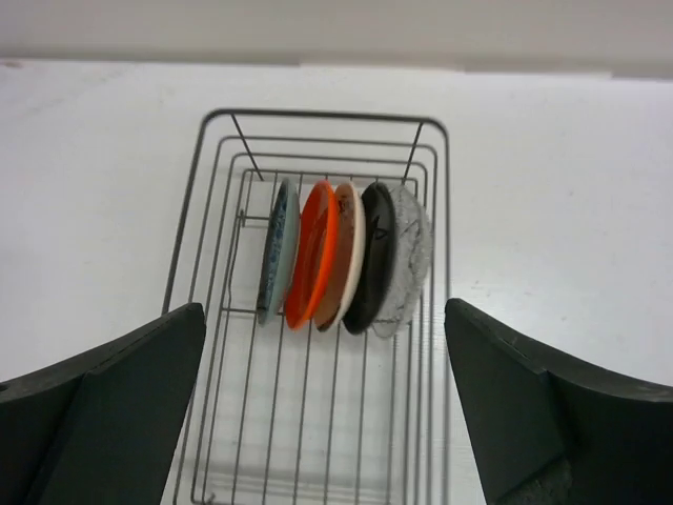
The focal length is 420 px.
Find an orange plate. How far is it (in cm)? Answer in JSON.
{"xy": [319, 236], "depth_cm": 37.3}
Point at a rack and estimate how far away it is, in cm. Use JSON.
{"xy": [307, 416], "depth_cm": 44.1}
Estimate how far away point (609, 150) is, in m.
0.514
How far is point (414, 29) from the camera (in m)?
0.516
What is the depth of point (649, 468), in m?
0.055
